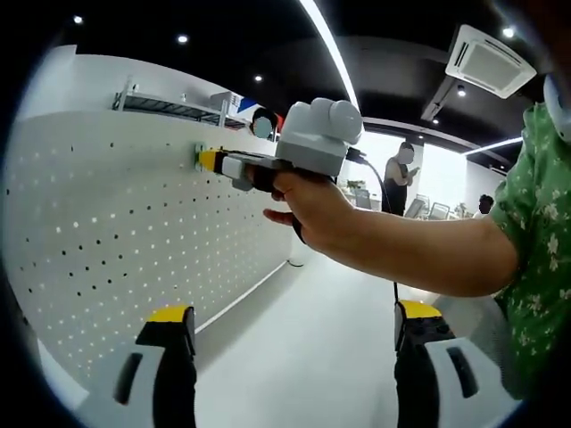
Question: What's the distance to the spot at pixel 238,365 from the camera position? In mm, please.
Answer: Around 242 mm

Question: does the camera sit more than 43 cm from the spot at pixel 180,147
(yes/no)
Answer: No

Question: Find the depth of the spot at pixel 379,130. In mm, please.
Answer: Around 5005 mm

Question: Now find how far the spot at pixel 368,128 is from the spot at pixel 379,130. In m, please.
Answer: Around 0.353 m

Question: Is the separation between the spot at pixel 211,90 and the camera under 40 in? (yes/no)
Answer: No

